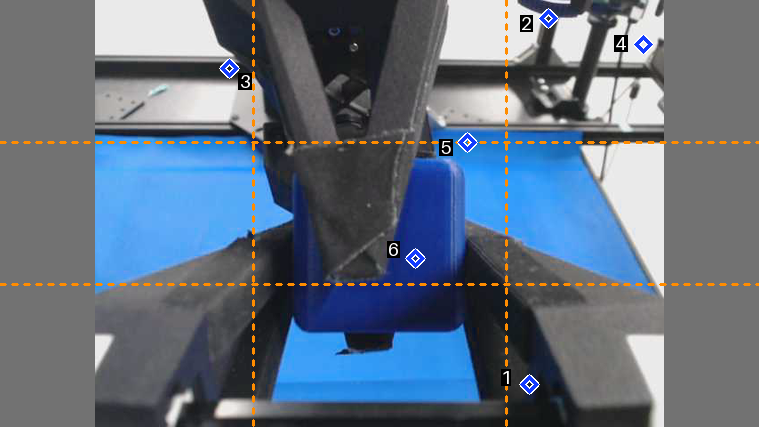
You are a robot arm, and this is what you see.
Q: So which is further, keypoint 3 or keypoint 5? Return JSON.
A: {"estimate": "keypoint 3"}
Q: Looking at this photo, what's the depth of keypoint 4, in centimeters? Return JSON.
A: {"estimate_cm": 91.3}
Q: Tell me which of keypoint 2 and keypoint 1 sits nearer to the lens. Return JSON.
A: {"estimate": "keypoint 1"}
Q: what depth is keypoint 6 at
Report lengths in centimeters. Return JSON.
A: {"estimate_cm": 13.3}
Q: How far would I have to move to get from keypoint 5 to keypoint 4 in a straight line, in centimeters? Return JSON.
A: {"estimate_cm": 45.8}
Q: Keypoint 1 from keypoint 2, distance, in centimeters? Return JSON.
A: {"estimate_cm": 76.2}
